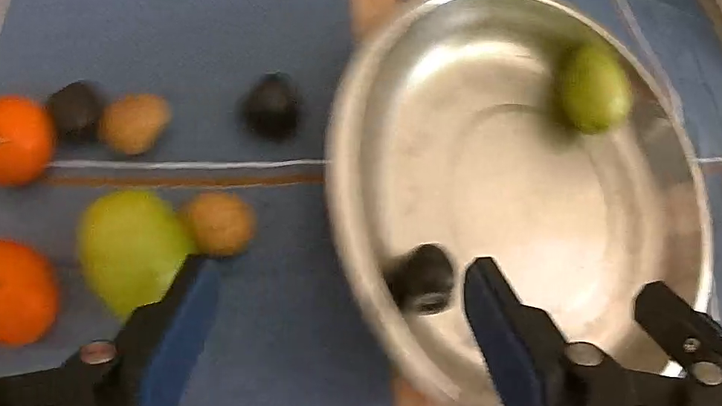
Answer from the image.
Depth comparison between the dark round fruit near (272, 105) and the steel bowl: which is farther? steel bowl
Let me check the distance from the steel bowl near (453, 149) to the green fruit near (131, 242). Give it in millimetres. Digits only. 155
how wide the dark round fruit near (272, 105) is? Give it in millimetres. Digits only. 25
